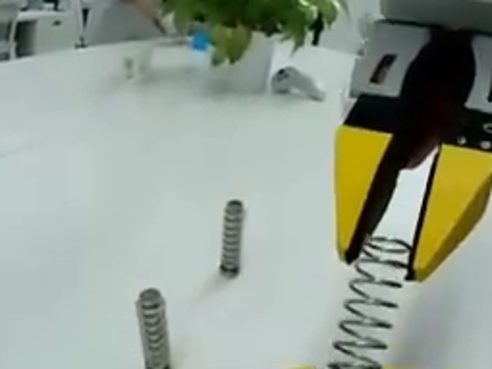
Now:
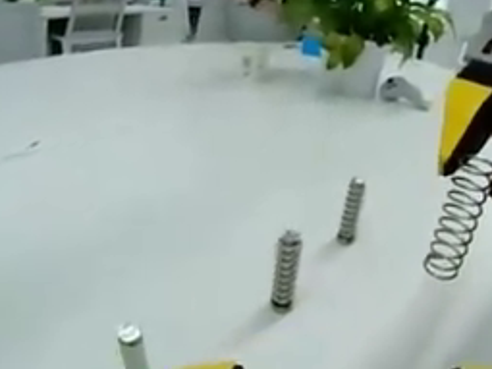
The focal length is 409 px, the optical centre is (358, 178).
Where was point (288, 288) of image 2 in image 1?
[161, 353]
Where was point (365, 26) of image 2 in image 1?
[252, 16]
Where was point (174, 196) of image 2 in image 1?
[42, 236]
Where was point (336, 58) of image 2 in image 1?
[222, 54]
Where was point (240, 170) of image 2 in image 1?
[113, 196]
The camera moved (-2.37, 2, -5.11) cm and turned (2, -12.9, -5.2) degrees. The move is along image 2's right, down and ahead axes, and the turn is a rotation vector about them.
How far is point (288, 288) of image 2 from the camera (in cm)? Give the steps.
In image 1: (161, 353)
Lens distortion: too large to triangulate
Depth ≈ 25.4 cm
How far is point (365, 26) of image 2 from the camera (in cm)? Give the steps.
In image 1: (252, 16)
Lens distortion: too large to triangulate
Depth ≈ 80.1 cm
